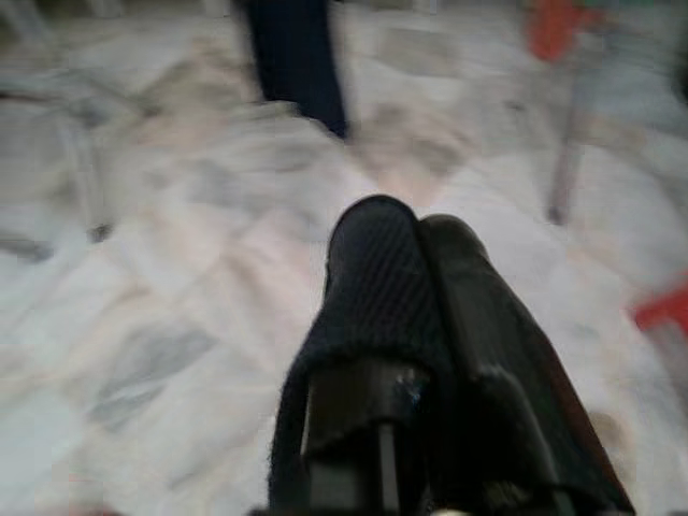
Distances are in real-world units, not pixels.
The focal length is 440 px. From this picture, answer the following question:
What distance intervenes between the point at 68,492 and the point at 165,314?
1.101 ft

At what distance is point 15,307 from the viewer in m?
0.890

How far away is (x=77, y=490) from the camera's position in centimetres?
73.3

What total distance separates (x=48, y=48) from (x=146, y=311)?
53.9cm

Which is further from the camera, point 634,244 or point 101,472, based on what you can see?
point 634,244

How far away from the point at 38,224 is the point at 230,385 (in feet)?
2.014

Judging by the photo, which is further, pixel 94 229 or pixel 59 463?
pixel 94 229

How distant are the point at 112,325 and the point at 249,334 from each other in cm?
28.3

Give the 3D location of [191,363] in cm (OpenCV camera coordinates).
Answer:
(-29.4, 21.7, 83.2)

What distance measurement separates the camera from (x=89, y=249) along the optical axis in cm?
95.7

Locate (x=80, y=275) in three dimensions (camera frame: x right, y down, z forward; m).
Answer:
(-0.569, 0.052, 0.925)

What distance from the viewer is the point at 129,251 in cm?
95.5

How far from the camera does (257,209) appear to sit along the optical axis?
1012 millimetres

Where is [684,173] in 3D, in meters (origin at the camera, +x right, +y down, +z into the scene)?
(0.831, -0.190, 1.056)

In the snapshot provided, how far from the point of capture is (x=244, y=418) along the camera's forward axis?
0.783 m

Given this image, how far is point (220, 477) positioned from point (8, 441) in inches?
15.89

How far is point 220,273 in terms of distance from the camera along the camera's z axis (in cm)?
92.5

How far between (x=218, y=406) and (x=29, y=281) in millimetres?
510

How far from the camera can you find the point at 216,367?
0.829 m

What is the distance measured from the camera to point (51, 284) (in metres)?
0.915
